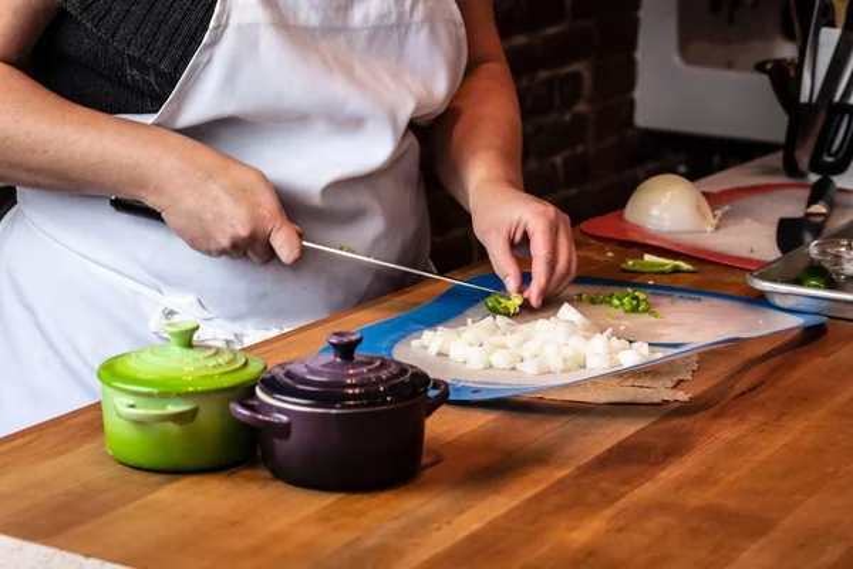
Q: Estimate depth: the purple ceramic pot located at (341, 417). Roughly is fine.
A: 1.2 m
Q: What would a ruler say the white cutting mat located at (667, 333) is, lengthwise? Roughly is fine.
A: 0.4 m
Q: Work out how far the purple pot lid located at (344, 379) is from the camera's viewpoint. Roughly is fine.
A: 1.2 m
Q: Determine the length of the purple pot lid located at (344, 379). Roughly is fine.
A: 0.1 m
